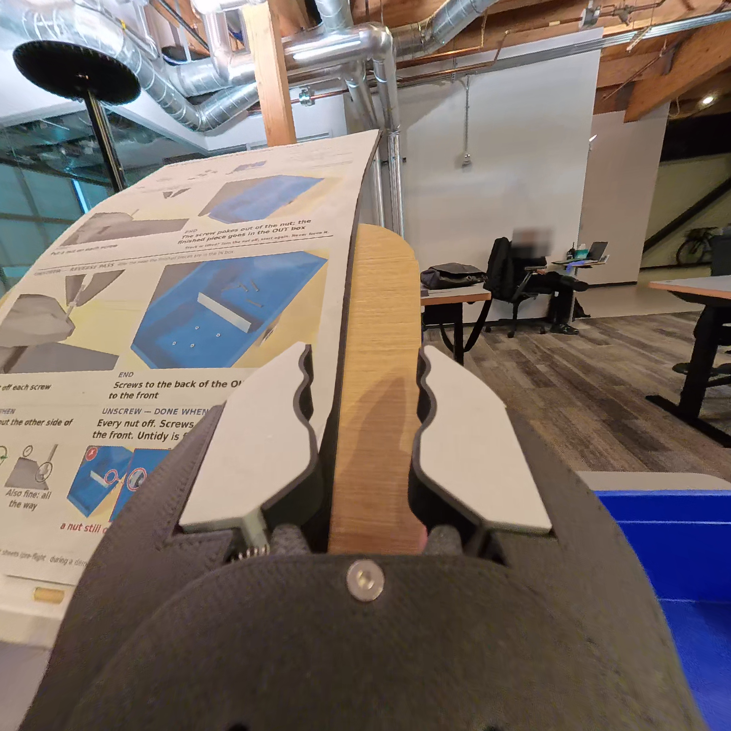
- Compute the norm of the vector from the seated person seen at <546, 276> to the spot at pixel <127, 428>. Round it.
- approximately 4.3 meters
- I'm wondering how far the blue bin seen at <652, 554> is from the tilted wooden board seen at <380, 395>. Round it.
- approximately 0.3 meters
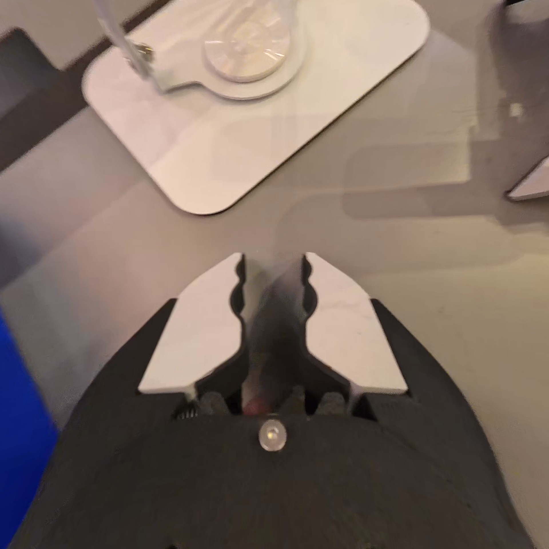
- Compute the norm of the vector from the spot at pixel <32, 469> to the spot at pixel <133, 145>. Round it.
- approximately 0.2 meters
